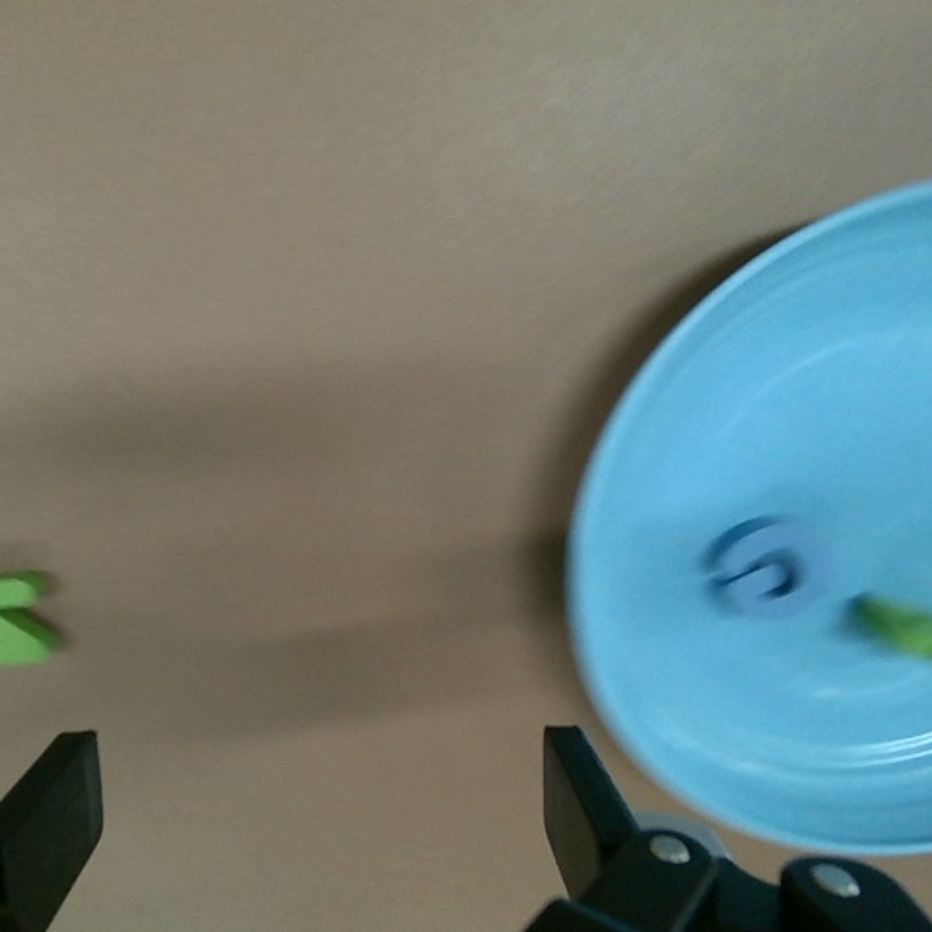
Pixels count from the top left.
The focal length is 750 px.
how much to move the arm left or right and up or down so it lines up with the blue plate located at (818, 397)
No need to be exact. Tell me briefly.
About 14 centimetres to the right and 7 centimetres up.
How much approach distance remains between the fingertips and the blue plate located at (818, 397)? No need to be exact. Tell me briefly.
6 centimetres more.
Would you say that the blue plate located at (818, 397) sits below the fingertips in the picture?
No.
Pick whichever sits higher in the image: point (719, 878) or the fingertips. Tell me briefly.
In the image, the fingertips appear higher than point (719, 878).
